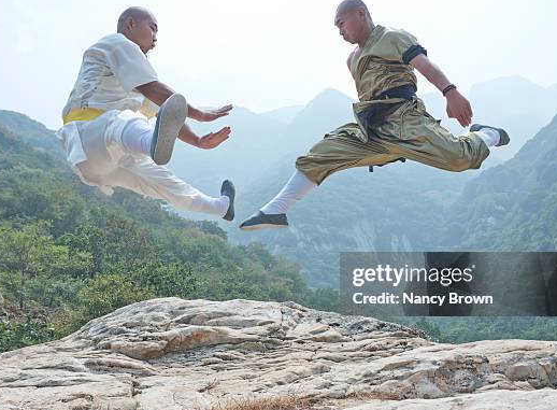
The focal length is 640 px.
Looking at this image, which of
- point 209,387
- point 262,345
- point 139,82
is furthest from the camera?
point 262,345

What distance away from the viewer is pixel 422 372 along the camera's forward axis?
5.96 metres

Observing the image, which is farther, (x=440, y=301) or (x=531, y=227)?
(x=531, y=227)

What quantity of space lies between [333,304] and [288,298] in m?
3.61

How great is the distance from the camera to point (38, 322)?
19.1m

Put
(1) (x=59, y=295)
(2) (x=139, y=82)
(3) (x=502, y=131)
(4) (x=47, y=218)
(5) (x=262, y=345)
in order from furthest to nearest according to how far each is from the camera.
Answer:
(4) (x=47, y=218) > (1) (x=59, y=295) > (5) (x=262, y=345) > (3) (x=502, y=131) > (2) (x=139, y=82)

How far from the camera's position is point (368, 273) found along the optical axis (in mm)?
7838

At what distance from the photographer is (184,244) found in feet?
154

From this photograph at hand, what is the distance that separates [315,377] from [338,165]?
11.6 feet

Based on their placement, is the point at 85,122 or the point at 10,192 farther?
the point at 10,192

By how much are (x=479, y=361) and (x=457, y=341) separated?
39.7m

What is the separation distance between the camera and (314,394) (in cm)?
613

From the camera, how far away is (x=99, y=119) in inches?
142

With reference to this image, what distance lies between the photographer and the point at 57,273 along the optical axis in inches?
1275

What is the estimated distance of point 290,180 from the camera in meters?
4.16

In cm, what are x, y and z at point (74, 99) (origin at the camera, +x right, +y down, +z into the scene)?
(-120, -62, 375)

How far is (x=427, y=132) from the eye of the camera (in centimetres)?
375

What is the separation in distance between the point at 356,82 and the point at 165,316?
637 cm

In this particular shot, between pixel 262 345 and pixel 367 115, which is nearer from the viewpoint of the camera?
pixel 367 115

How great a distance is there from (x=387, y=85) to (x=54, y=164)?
61.7 meters

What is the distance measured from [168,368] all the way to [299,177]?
5.11m

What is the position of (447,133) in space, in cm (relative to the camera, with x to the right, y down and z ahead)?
(101, -42, 380)

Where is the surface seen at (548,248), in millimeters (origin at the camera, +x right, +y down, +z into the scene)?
(23689, 3767, 55836)
